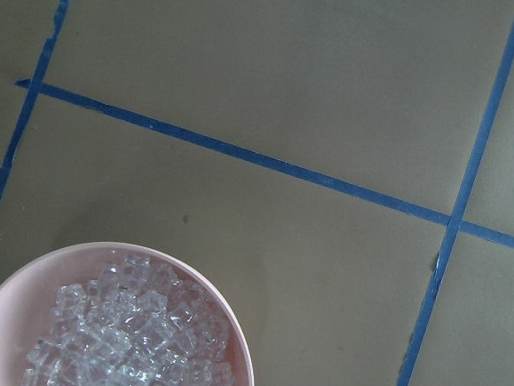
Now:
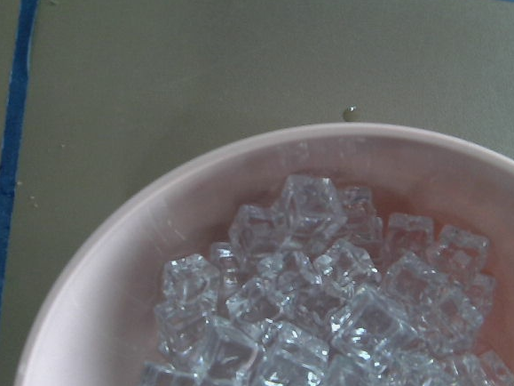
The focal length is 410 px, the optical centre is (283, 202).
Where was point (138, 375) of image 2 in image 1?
[34, 343]
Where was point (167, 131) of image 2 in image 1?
[83, 210]
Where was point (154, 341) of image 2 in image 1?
[47, 326]
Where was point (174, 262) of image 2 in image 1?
[63, 287]
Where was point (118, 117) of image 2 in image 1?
[57, 198]
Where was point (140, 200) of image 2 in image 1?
[38, 262]
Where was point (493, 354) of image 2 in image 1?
[223, 363]
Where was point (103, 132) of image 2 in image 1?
[47, 205]
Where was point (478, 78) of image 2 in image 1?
[258, 212]
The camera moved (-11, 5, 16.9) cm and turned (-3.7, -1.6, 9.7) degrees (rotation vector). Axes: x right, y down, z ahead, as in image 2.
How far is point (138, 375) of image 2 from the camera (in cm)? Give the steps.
Match in image 1: (34, 343)
Lens distortion: small
Without the rotation = (34, 343) rotated by (3.7, 1.6, -9.7) degrees = (79, 349)
Disparity in x = 79 - 138 = -59 px
Pixels from centre = 79 - 283 = -204 px
Depth = (focal length * move right - pixels from centre * move ahead) / disparity = (410 * (-11) - (-204) * 16.9) / (-59) = (-4510 - (-3447.6)) / (-59) = -1062.4 / (-59) = 18.0 cm
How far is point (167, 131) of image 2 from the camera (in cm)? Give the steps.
Match in image 1: (83, 210)
Lens distortion: small
Without the rotation = (83, 210) rotated by (3.7, 1.6, -9.7) degrees = (99, 216)
Disparity in y = 216 - 131 = 85 px
Pixels from centre = 216 - 202 = 14 px
Depth = (focal length * move down - pixels from centre * move ahead) / disparity = (410 * 5 - 14 * 16.9) / 85 = (2050 - 236.6) / 85 = 1813.4 / 85 = 21.3 cm
